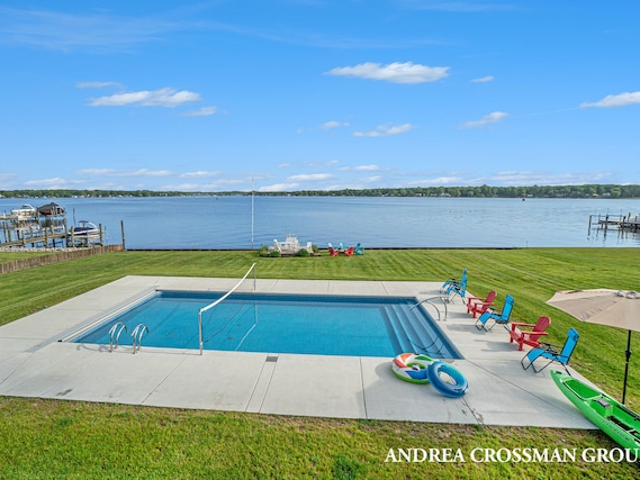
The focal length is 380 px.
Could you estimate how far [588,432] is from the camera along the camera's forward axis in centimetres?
599

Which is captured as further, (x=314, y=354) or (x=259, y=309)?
(x=259, y=309)

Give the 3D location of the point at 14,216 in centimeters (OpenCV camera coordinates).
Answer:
(-3732, -282, 4556)

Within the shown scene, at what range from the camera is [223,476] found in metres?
4.90

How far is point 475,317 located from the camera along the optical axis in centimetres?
1127

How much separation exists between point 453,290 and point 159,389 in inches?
415

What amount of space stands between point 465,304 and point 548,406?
608cm

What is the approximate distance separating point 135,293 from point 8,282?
244 inches

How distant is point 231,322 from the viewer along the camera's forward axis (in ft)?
38.5

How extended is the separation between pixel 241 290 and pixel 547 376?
10043 millimetres

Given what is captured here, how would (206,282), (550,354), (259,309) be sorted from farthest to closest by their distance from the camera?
(206,282) > (259,309) > (550,354)

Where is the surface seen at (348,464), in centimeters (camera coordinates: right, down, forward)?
(37, 303, 513)

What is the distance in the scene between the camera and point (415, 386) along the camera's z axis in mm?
7326

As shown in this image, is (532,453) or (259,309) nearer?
(532,453)

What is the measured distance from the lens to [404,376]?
7.52m

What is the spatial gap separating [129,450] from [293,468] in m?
2.35

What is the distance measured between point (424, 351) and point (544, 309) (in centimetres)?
494

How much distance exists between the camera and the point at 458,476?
5047 millimetres

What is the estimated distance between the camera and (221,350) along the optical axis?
947cm

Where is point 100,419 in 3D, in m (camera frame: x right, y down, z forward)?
(-3.52, 2.89, 6.01)

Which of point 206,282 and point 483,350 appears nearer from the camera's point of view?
point 483,350

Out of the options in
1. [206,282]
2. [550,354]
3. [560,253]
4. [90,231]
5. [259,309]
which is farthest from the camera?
[90,231]

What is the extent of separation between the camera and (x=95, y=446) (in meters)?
5.38
